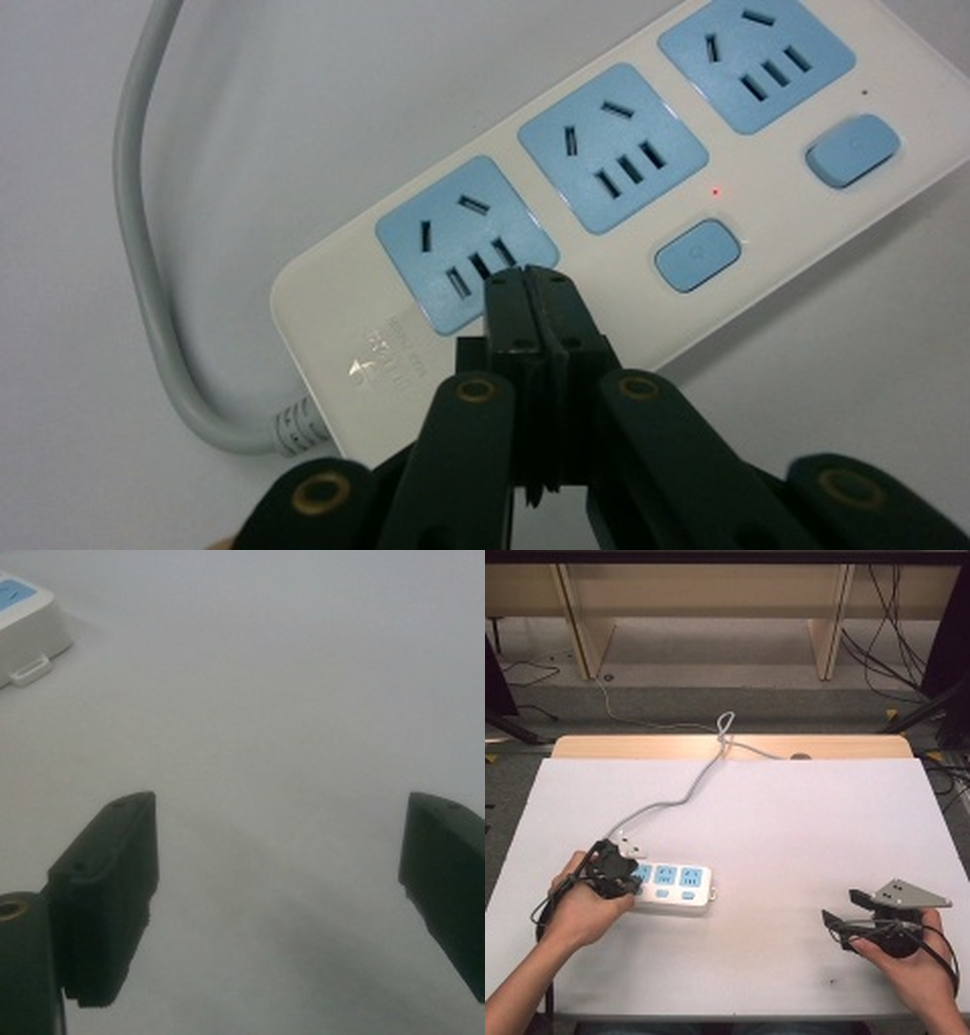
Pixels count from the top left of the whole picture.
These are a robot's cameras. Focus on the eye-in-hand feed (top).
**Question:** Give the true size of the blue oval button located at x=696, y=244 along its longest axis. Measure in millimetres. No need to be exact.
**Answer:** 18

**Question:** Tell me the width of the blue oval button located at x=696, y=244 in the real world. Measure in millimetres. No need to be exact.
**Answer:** 11

**Question:** The small red light located at x=714, y=191 — depth? Measure in millimetres. No need to be exact.
**Answer:** 115

**Question:** How far is the blue oval button located at x=696, y=244 from me, looking through this camera? Measure in millimetres. No need to be exact.
**Answer:** 113

